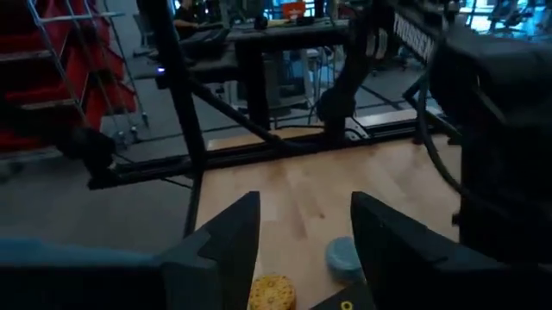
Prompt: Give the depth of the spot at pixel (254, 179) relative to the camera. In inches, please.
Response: About 25.4 in.

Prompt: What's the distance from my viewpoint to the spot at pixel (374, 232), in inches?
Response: About 3.2 in.

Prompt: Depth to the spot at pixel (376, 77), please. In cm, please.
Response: About 363.7 cm.

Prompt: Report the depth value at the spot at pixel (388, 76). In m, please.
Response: About 3.621 m.

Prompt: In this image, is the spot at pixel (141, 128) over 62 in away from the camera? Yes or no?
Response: Yes.

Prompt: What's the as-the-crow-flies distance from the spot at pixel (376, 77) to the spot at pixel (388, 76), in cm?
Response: About 15.5 cm.

